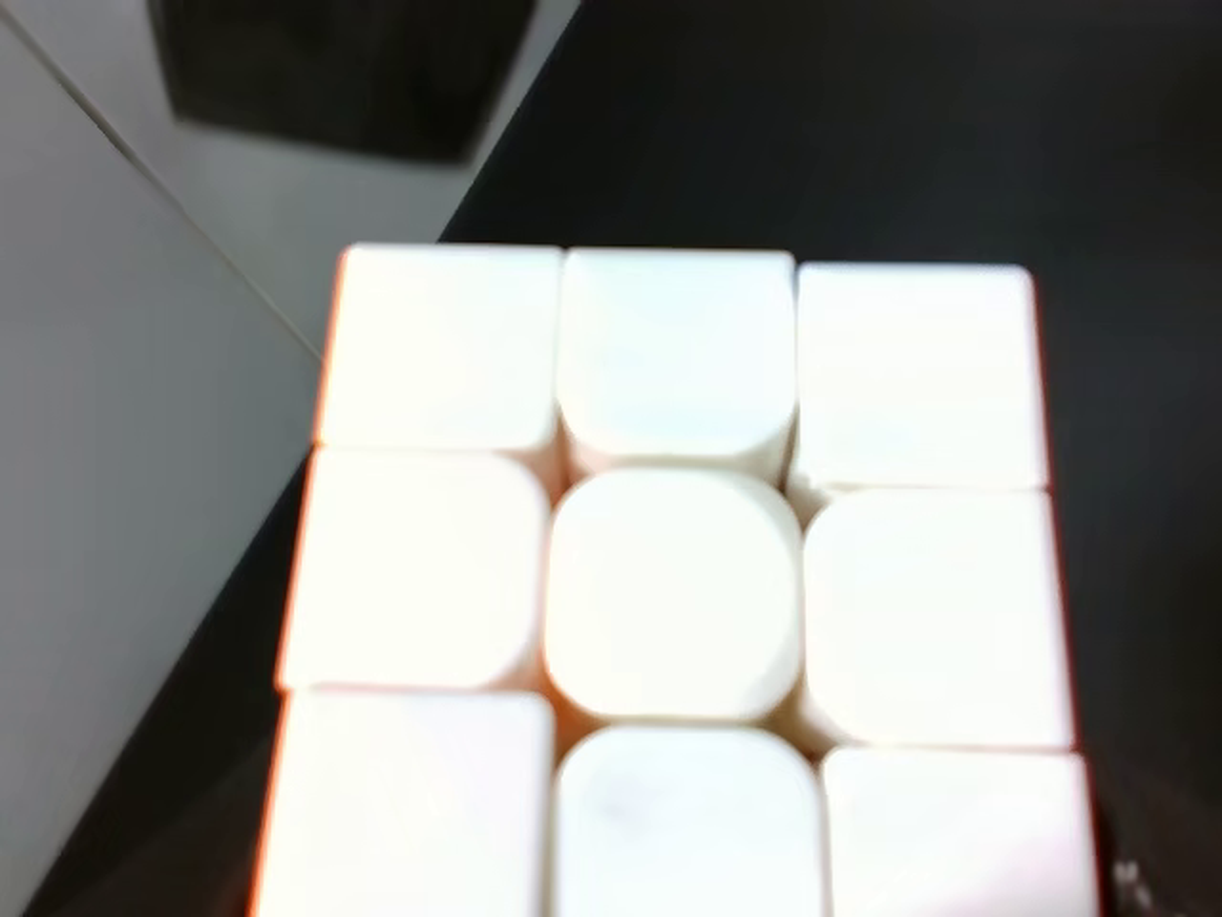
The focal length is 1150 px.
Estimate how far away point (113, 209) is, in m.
0.517
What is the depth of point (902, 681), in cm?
8.0
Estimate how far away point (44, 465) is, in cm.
48.5
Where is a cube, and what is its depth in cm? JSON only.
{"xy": [676, 371], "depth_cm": 9.0}
